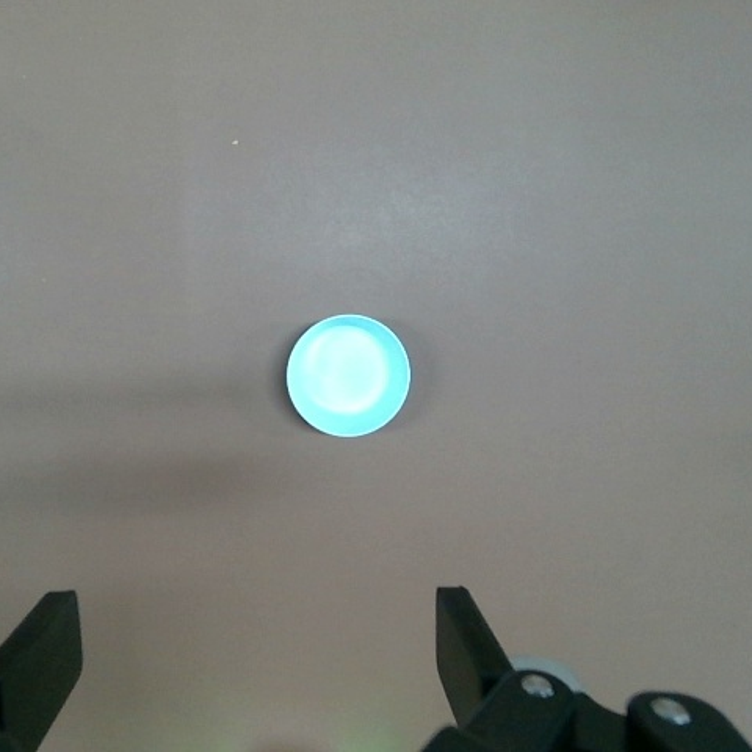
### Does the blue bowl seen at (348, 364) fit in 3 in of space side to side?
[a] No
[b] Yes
[a] No

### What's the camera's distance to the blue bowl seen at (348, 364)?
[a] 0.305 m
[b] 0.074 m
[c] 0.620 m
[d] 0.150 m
[c] 0.620 m

